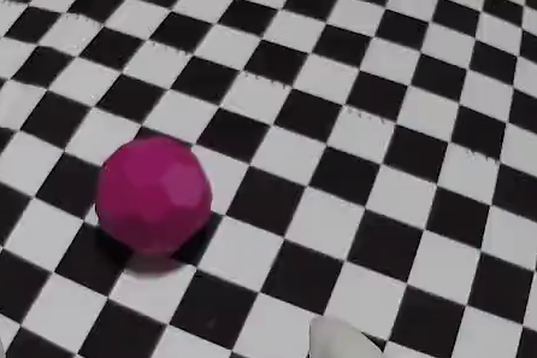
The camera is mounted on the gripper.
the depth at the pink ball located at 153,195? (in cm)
about 17.4 centimetres
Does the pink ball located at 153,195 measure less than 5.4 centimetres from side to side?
yes
